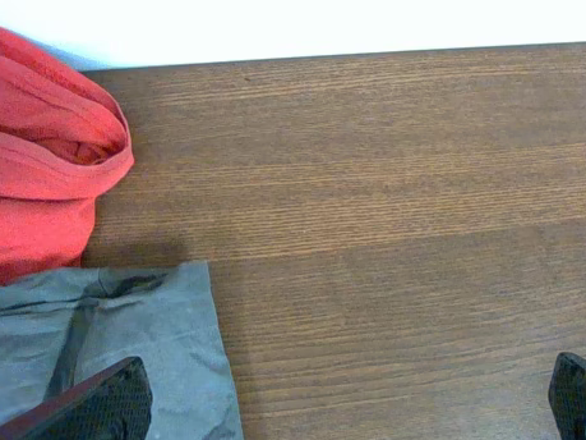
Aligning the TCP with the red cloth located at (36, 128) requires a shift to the left.
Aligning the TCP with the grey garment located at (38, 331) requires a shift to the left.
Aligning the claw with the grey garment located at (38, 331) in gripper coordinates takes 18 cm to the left and 8 cm down.
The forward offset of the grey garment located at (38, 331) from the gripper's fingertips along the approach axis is 11 cm.
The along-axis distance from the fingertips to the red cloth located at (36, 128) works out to 19 cm.
